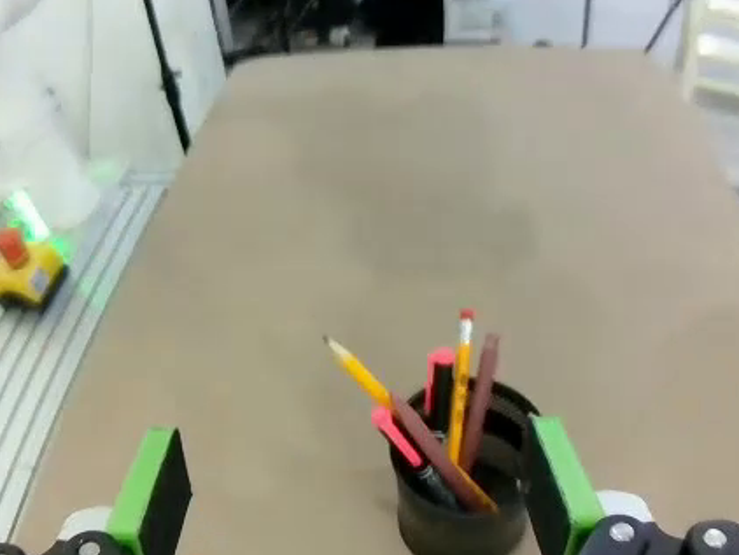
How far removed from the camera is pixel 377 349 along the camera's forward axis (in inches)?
19.21

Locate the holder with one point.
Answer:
(464, 506)

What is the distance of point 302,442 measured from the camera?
0.436 meters

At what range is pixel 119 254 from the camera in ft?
2.608

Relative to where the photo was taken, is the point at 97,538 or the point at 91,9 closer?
the point at 97,538

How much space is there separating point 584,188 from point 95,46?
3.356 feet

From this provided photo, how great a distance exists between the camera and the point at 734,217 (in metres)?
0.552

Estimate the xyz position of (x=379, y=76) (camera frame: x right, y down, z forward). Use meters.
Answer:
(0.014, -0.259, 0.794)

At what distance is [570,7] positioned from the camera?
2.966m

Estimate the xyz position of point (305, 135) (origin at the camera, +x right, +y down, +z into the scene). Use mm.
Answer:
(-72, -161, 709)

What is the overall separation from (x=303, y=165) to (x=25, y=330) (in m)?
0.412

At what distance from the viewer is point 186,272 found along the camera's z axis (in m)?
0.569

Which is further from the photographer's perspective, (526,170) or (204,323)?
(526,170)

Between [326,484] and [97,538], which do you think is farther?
[326,484]

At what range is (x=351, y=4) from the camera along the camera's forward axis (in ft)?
9.523

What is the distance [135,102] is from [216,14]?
66.03 inches

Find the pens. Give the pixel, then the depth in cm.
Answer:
(457,389), 32.9 cm

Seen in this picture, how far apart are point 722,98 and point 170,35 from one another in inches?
88.24

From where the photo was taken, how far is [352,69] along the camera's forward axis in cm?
81.6
